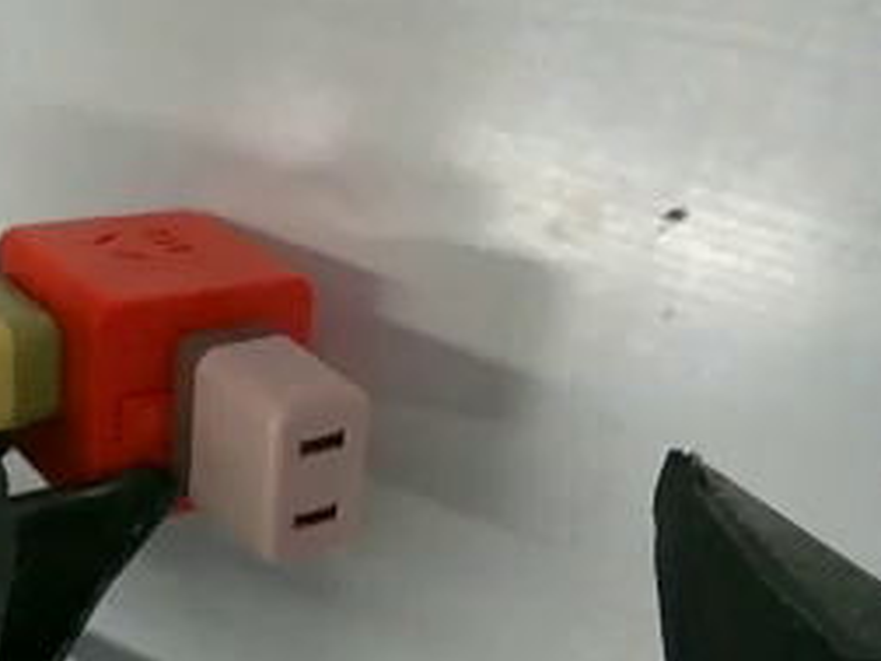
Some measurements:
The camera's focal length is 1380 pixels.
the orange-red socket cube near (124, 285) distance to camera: 31.6cm
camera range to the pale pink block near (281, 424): 29.3cm
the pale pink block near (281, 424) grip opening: 4.1cm
